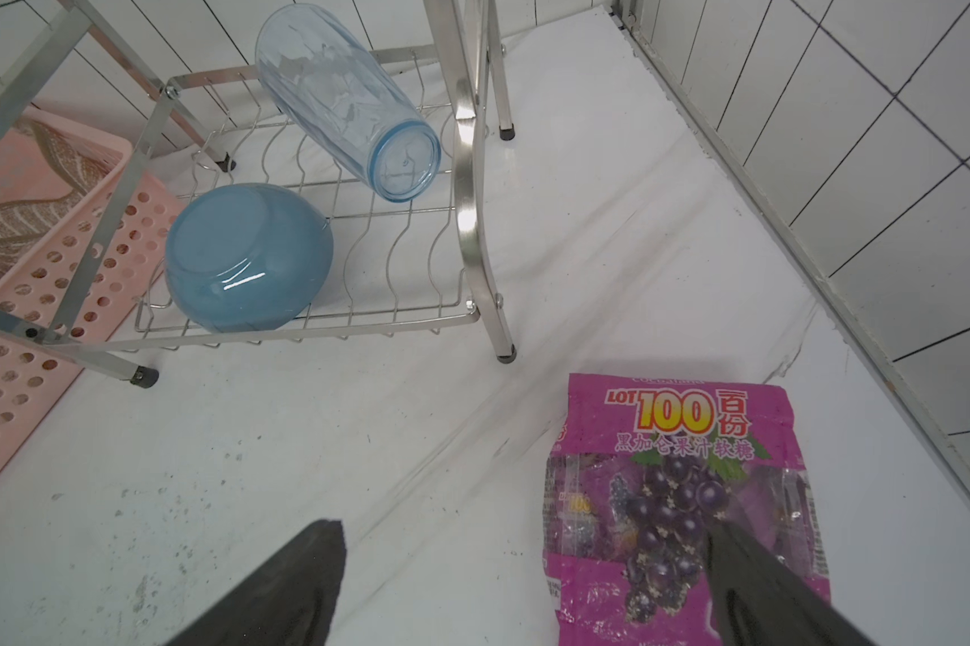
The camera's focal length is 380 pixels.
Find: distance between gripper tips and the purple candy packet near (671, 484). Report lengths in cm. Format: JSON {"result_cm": 13.5}
